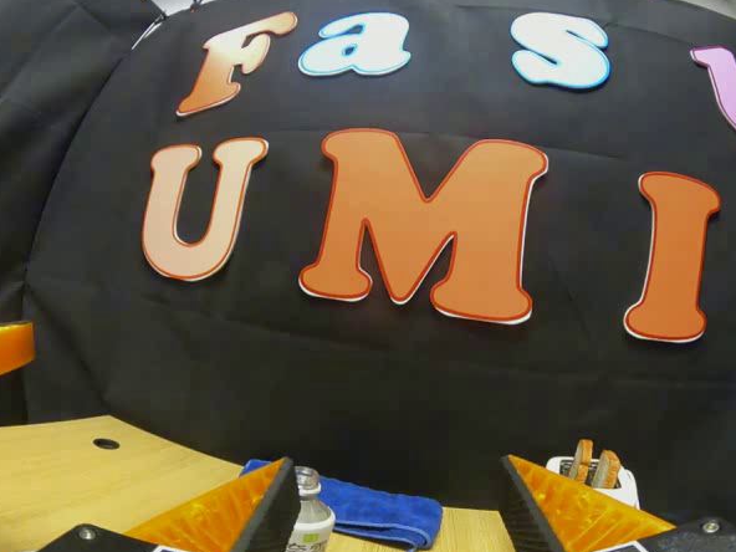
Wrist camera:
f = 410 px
Query: Say the depth of point (379, 6).
A: 0.597 m
B: 0.279 m
C: 1.279 m
D: 0.130 m
Result: A: 0.597 m
Query: Can you tell if point (561, 515) is more than 0.17 m away from the camera?
A: Yes
B: No
Result: B: No
Query: Identify whichever of point (274, 204) and the folded blue cloth at (371, 512) lies farther from the camera.
A: point (274, 204)
B: the folded blue cloth at (371, 512)
Result: A: point (274, 204)
Query: Camera-to-point (689, 371) range?
A: 0.094 m
B: 0.186 m
C: 0.366 m
Result: C: 0.366 m
Query: Distance of point (253, 292) from the lens?
A: 0.139 m
B: 0.533 m
C: 0.071 m
D: 0.272 m
Result: B: 0.533 m
Query: What's the range from the camera to point (485, 366)?
A: 0.247 m
B: 0.442 m
Result: B: 0.442 m
Query: please estimate depth for point (346, 468)
A: 0.222 m
B: 0.475 m
Result: B: 0.475 m
